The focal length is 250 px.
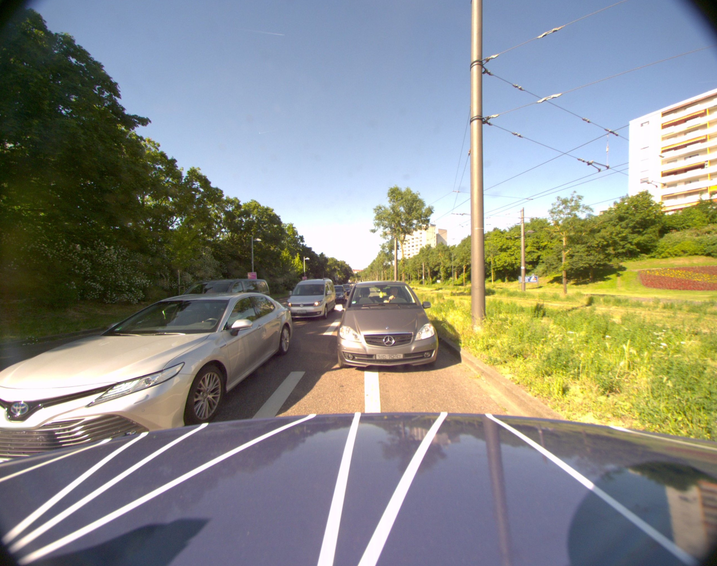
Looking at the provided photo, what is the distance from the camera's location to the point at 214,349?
3.25m

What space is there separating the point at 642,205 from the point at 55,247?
2303 inches

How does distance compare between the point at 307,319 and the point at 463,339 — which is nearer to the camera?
the point at 463,339

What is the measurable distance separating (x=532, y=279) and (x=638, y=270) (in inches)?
464

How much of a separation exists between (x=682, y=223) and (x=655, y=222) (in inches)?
104

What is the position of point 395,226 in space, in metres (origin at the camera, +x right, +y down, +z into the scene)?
(2.99, -4.59, 20.93)

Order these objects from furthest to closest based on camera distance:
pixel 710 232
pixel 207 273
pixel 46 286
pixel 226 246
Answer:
pixel 710 232
pixel 226 246
pixel 207 273
pixel 46 286

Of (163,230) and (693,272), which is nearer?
(163,230)

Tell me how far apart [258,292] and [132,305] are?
32.3 ft

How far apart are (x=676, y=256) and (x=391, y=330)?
5085 centimetres

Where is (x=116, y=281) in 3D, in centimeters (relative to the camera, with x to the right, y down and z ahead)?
(-1366, -10, 1437)

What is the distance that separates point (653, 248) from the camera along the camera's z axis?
114 ft

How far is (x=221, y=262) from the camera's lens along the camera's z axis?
88.8ft

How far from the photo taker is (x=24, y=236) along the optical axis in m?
11.9

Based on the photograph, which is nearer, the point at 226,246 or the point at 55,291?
the point at 55,291

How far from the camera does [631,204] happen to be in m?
35.1

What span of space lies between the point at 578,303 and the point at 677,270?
29882 millimetres

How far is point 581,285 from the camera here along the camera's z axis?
34639mm

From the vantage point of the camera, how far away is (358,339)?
4223 millimetres

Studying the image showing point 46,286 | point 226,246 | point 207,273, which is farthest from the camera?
point 226,246

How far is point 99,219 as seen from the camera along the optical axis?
1035 centimetres

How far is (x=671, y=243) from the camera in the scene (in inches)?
1336

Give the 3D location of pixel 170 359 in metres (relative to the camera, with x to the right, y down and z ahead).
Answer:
(-2.07, 0.84, 2.79)
